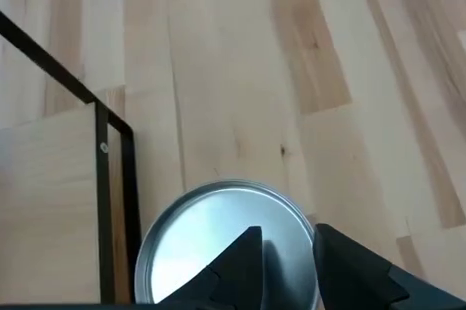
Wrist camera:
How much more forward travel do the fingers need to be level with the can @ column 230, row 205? Something like 1.7 centimetres.
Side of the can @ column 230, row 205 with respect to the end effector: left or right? I'm going with left.
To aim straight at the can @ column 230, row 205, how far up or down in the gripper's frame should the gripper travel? Shift 0.5 centimetres up to line up.
